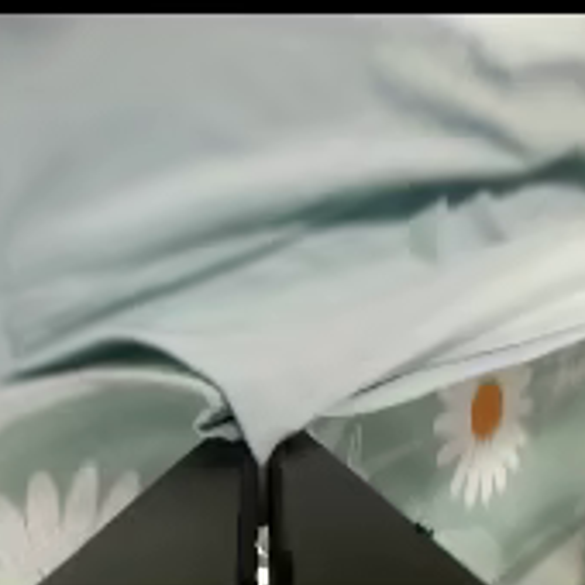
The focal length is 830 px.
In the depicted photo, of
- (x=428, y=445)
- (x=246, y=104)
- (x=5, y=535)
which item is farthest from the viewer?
(x=428, y=445)

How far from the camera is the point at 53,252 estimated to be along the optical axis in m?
0.310

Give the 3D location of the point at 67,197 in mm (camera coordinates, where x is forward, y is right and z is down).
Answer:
(312, -85, -36)

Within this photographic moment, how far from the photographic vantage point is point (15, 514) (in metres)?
0.301

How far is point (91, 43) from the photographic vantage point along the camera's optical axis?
1.015 feet

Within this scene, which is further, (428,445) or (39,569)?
(428,445)

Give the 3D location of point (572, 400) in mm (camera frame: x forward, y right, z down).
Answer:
(627, 211, 82)

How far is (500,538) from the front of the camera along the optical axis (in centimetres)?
56.2

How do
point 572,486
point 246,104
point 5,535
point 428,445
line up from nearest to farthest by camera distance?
point 5,535 < point 246,104 < point 428,445 < point 572,486

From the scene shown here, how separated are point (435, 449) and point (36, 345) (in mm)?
274

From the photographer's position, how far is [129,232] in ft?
1.086

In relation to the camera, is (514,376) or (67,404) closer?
(67,404)

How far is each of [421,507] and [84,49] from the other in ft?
1.065

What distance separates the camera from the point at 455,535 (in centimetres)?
52.2

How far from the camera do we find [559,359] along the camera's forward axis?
60.3cm

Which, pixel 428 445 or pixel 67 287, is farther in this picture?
pixel 428 445

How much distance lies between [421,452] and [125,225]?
0.802ft

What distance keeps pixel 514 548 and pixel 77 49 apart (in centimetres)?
44.9

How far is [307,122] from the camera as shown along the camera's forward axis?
0.396 meters

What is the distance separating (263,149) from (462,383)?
21.6 centimetres

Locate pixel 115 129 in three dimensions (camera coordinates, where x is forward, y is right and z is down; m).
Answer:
(0.323, -0.069, -0.064)

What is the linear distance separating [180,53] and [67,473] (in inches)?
6.86

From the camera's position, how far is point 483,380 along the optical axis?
20.80 inches
